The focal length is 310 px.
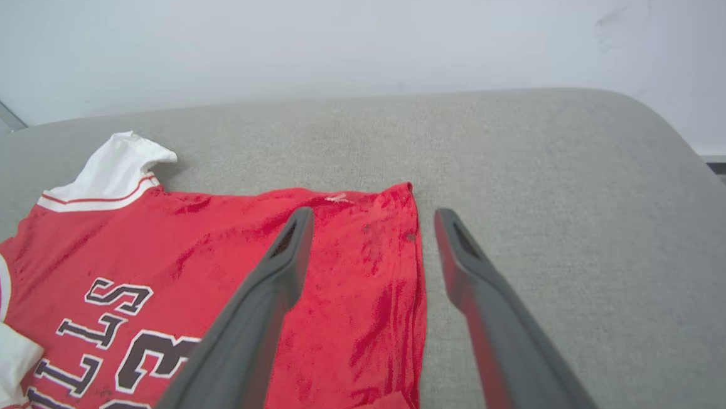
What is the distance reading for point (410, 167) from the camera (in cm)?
31.7

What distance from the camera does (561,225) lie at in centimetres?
25.4

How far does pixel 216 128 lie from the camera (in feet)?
1.39

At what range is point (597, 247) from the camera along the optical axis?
0.24 meters

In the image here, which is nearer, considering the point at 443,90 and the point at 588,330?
the point at 588,330

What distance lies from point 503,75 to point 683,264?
449 millimetres

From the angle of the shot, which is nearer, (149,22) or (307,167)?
(307,167)

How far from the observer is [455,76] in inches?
22.79

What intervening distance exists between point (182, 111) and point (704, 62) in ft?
2.94

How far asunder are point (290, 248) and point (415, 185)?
0.743ft

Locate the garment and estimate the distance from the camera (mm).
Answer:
(189, 239), 286 mm

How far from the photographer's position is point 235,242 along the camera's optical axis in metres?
0.27

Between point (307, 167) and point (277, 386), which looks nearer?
point (277, 386)

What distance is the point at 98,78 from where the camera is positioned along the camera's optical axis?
678mm

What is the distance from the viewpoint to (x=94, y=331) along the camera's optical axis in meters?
0.24

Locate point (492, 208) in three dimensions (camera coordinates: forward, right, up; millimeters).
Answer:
(272, 115, -4)

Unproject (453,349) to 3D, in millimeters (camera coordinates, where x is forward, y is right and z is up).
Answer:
(208, 62, -98)

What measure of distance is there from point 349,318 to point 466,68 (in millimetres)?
524
